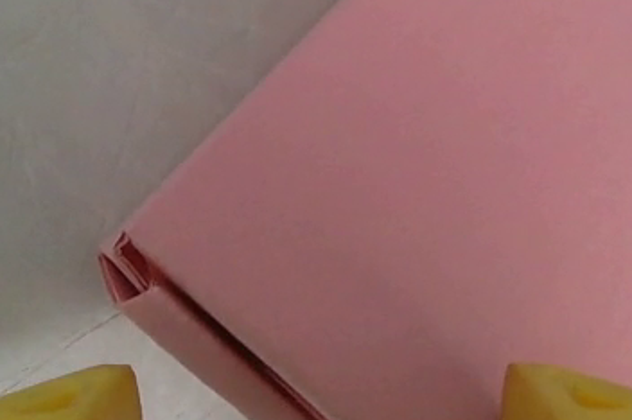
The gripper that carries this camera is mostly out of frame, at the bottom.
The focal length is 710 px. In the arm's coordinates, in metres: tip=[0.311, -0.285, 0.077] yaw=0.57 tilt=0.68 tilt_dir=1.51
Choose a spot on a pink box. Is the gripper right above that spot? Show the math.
Pink box: at (584, 135)
Where the gripper would land: (316, 401)
Error right in the picture ≈ 0.045 m
Error up in the picture ≈ 0.037 m
Picture right, in the arm's axes = (cos(yaw), sin(yaw)) = (cos(0.57), sin(0.57)) = (0.842, 0.540)
Picture up, in the arm's axes = (-sin(yaw), cos(yaw)) = (-0.540, 0.842)
Move = error right * picture right + error up * picture up = 0.045 * (0.842, 0.540) + 0.037 * (-0.540, 0.842) = (0.018, 0.055) m
Target = tip + move = (0.311, -0.285) + (0.018, 0.055) = (0.329, -0.230) m
Length of the move = sqrt(0.018^2 + 0.055^2) = 0.058 m
Lined up (within 0.02 m)? 0.058 >= 0.02, so no
